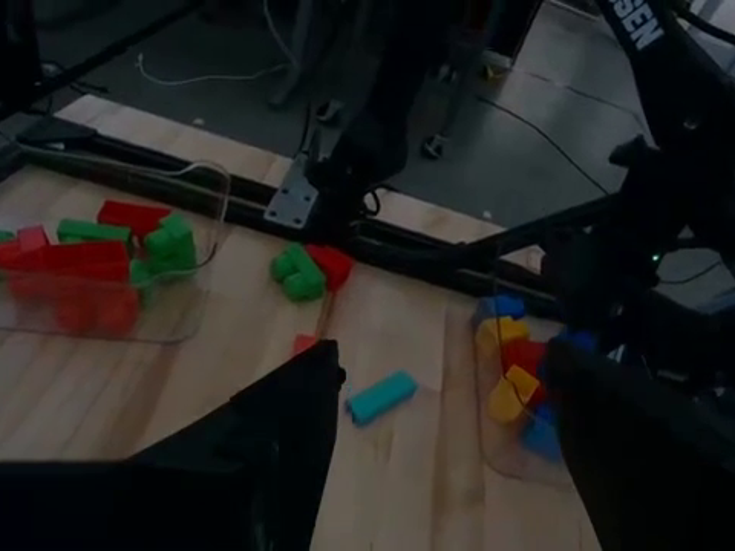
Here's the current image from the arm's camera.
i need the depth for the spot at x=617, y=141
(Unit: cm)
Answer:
366.4 centimeters
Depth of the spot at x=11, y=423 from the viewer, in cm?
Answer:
39.6 centimeters
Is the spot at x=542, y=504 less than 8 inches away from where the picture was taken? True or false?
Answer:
False
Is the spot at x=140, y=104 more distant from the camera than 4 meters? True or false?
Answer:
False
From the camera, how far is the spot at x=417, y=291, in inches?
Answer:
24.6 inches
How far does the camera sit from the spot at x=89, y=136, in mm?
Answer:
647 millimeters
